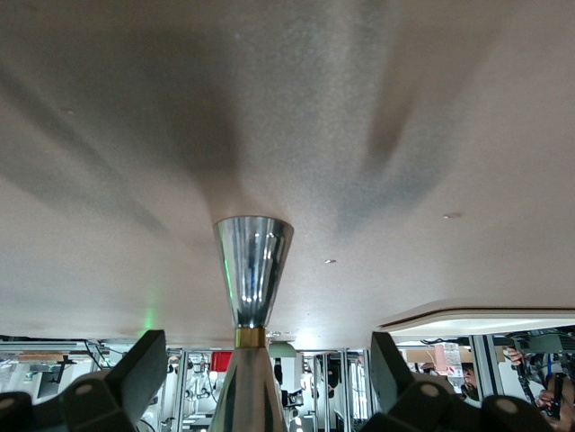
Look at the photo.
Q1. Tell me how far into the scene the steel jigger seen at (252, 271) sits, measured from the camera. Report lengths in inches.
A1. 6.3

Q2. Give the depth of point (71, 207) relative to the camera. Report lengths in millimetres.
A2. 152

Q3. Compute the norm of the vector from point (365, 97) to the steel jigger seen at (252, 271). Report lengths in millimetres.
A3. 98

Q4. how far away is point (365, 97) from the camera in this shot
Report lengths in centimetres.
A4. 8.9

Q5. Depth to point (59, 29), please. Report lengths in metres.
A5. 0.070

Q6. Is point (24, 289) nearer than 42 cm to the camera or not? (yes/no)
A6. yes

